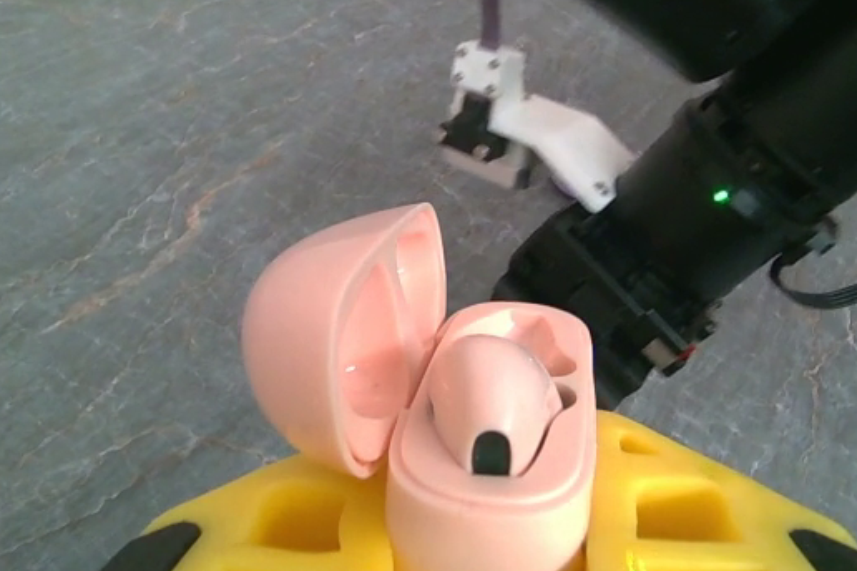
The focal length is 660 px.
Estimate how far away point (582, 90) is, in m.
0.545
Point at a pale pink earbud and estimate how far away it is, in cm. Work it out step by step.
Pixel: (495, 397)
Edges: (440, 353), (537, 450)
Size in the image = sqrt((537 - 440)^2 + (450 - 353)^2) = 137 px
Real size: about 1.4 cm
Distance from the camera = focal length * real size / size in the image = 660 * 1.4 / 137 = 6.7 cm
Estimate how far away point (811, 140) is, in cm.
18.8
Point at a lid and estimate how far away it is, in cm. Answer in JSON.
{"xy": [344, 314], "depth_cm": 6.6}
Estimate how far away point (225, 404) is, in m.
0.328
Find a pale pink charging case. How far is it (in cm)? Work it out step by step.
Pixel: (384, 334)
Edges: (261, 406), (595, 406)
Size in the image = 595 - 261 = 334 px
Real size: about 3.6 cm
Distance from the camera = focal length * real size / size in the image = 660 * 3.6 / 334 = 7.1 cm
